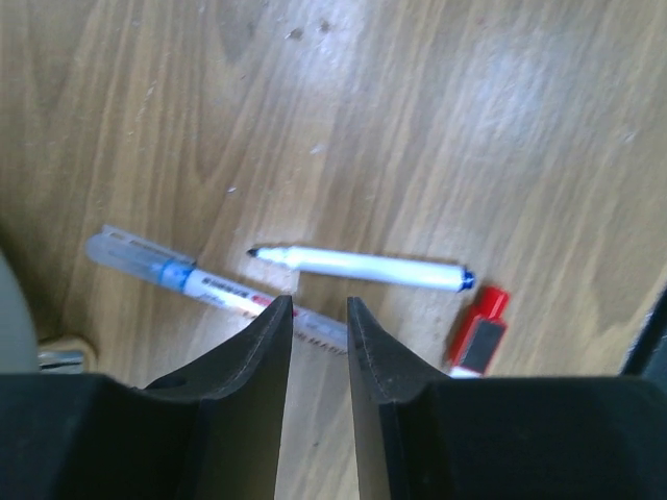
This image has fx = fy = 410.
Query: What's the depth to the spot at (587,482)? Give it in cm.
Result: 2.9 cm.
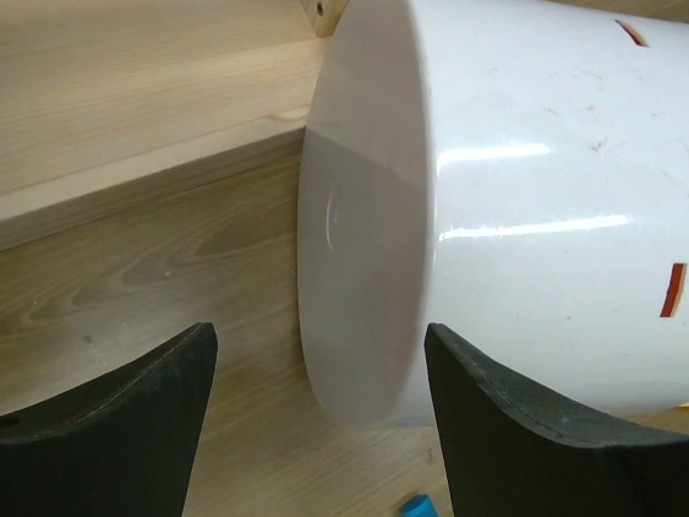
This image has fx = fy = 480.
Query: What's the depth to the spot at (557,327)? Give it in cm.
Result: 18.5 cm.
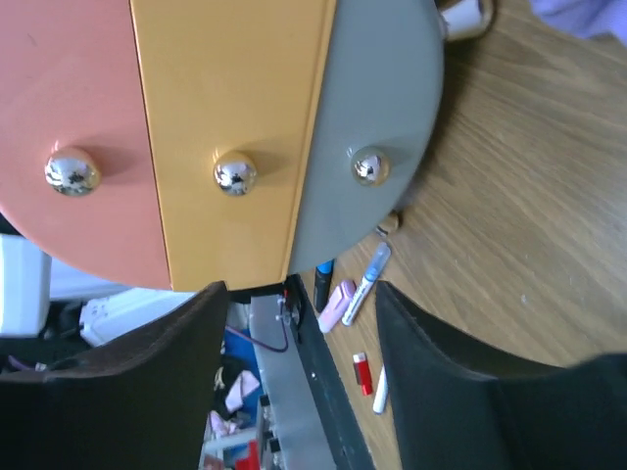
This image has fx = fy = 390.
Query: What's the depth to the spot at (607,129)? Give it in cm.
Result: 15.4 cm.
